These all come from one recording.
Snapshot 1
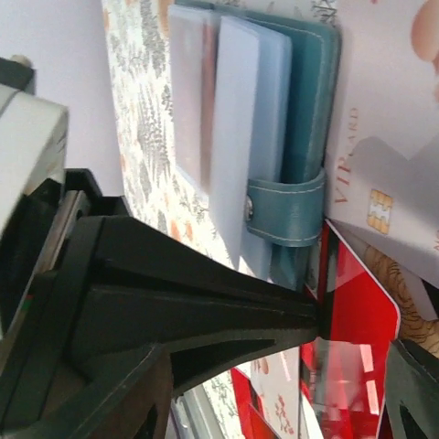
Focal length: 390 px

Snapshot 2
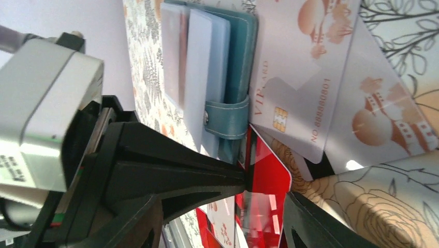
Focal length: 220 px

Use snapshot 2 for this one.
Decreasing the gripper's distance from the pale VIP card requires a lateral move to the right.
